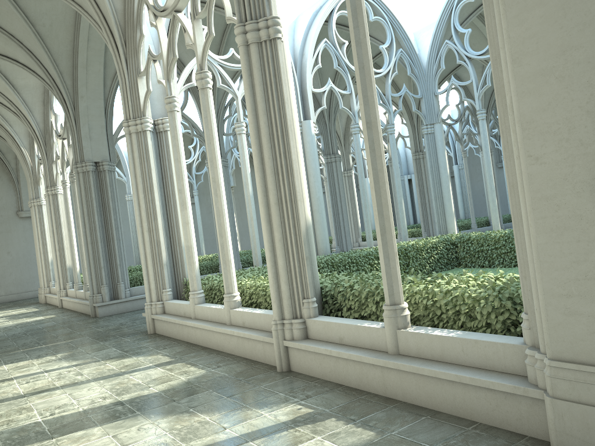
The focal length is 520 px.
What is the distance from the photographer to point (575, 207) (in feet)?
10.0

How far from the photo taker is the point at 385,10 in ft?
45.7

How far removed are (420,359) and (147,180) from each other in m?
6.83

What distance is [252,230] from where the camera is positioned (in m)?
11.2

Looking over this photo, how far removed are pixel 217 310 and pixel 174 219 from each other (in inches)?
111

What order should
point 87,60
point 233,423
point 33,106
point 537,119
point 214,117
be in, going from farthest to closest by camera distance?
point 33,106
point 87,60
point 214,117
point 233,423
point 537,119

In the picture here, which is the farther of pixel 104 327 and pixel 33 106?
pixel 33 106

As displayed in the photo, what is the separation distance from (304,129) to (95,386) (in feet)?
24.4

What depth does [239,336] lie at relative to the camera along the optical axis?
6938mm

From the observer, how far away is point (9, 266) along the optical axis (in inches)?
929

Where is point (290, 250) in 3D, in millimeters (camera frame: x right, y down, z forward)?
(-84, 311, 5940)

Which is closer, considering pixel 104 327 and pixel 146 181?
pixel 146 181

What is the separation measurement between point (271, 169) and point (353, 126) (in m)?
7.52

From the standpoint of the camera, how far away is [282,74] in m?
5.92

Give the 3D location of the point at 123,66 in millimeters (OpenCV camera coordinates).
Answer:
(-3293, -2964, 9752)

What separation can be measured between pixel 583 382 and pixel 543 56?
6.48ft

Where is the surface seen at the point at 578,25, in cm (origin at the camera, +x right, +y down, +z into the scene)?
(160, -112, 294)

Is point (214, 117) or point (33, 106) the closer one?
point (214, 117)

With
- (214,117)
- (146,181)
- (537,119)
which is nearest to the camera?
(537,119)

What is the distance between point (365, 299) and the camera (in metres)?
5.75

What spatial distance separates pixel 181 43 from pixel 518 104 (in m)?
13.2

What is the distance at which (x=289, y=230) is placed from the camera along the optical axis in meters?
5.94

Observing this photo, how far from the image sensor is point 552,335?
3.25 m
